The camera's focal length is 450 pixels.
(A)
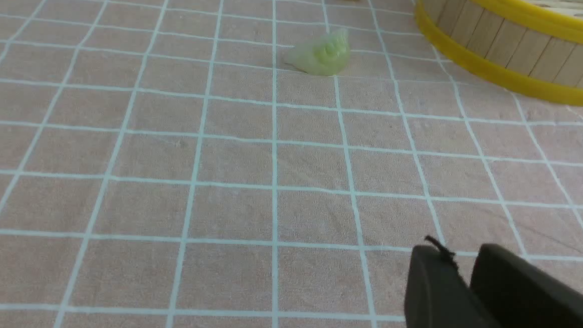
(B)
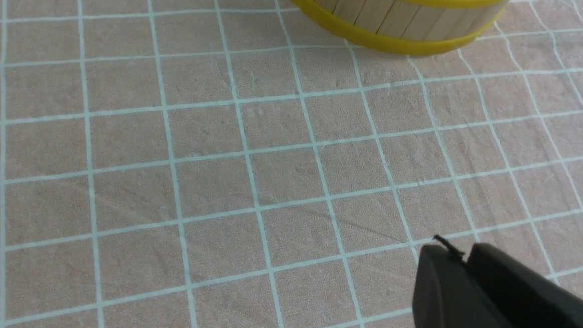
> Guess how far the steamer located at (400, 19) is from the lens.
13.2 inches
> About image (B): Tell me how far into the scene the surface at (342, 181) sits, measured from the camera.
12.3 inches
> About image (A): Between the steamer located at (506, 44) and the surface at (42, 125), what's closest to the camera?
the surface at (42, 125)
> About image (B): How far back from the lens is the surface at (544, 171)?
14.3 inches
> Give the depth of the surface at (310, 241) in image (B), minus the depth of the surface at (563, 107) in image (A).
-3.3 inches
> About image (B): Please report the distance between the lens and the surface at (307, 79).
13.4 inches
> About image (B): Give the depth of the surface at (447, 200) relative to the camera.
13.1 inches
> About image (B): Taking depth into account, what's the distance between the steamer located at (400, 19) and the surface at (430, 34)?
1.3 inches
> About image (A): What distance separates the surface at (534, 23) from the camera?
13.5 inches
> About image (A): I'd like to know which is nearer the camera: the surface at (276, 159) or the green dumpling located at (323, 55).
the surface at (276, 159)
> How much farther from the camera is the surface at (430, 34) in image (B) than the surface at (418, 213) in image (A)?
2.9 inches
